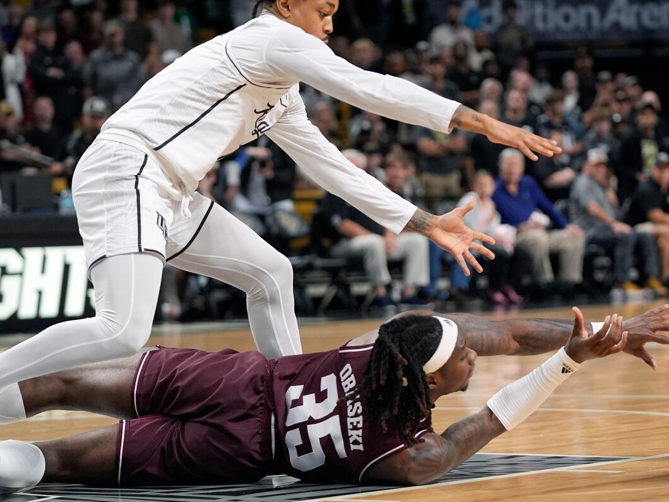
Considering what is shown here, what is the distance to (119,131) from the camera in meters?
5.57

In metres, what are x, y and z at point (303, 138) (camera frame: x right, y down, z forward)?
(-0.13, -0.47, 6.07)

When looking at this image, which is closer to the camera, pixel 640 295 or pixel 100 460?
pixel 100 460

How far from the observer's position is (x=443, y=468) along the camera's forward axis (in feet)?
17.0

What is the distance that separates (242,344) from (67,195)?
11.5ft

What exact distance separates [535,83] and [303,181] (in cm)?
538

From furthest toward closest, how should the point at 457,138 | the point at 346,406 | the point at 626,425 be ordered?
the point at 457,138
the point at 626,425
the point at 346,406

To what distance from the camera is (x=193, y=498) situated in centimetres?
506

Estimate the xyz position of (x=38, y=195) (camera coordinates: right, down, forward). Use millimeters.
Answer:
(-2833, -534, 13965)

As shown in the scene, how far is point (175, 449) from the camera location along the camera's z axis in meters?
5.26

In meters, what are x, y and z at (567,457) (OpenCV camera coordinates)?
(0.94, 0.83, 5.83)

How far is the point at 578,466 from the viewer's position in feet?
18.3

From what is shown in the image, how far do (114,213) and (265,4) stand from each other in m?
1.06

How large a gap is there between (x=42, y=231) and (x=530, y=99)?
26.7 ft

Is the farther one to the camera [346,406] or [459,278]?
[459,278]

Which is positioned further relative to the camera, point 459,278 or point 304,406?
point 459,278

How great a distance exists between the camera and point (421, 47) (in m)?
19.4

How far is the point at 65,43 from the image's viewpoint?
17.0 metres

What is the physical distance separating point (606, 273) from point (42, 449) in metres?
13.3

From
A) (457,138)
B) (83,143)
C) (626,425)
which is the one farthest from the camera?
(457,138)

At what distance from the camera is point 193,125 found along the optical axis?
18.4 ft

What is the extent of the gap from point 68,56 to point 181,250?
11.1 m

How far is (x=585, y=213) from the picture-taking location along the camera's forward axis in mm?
16902
